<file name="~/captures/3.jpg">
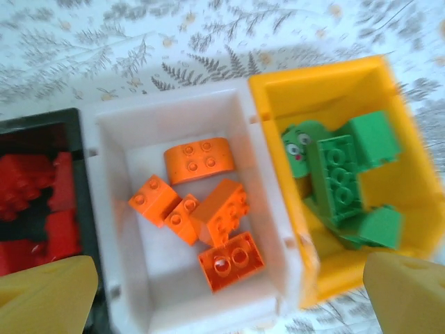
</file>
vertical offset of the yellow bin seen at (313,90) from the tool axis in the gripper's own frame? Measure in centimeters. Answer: The yellow bin seen at (313,90) is 3.0 centimetres up.
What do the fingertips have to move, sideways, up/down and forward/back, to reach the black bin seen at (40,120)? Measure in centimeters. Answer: 12.5 centimetres left, 2.2 centimetres up and 10.5 centimetres forward from the fingertips.
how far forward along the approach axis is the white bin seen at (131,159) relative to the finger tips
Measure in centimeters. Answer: It's 16.2 centimetres.
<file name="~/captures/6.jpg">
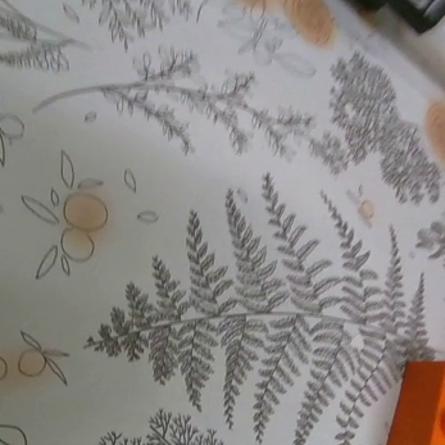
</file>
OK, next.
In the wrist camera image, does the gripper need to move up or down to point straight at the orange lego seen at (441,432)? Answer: Down, in the camera frame.
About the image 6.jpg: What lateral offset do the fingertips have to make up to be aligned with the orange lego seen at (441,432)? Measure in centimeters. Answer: 7.9 centimetres right, roughly.
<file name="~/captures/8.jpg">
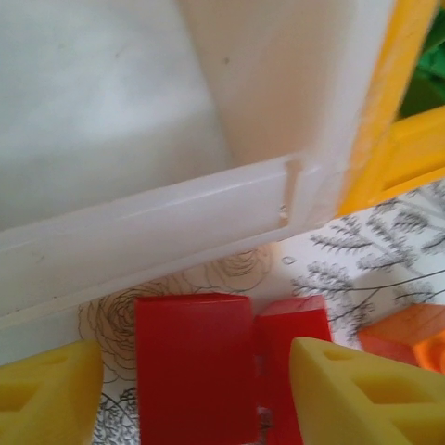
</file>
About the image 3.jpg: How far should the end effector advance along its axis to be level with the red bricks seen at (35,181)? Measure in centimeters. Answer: 10.8 centimetres from the fingertips.
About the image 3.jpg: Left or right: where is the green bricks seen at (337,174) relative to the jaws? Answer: Right, as far as I can tell.
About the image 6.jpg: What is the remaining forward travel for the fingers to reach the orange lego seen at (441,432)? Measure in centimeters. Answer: 6.6 centimetres more.
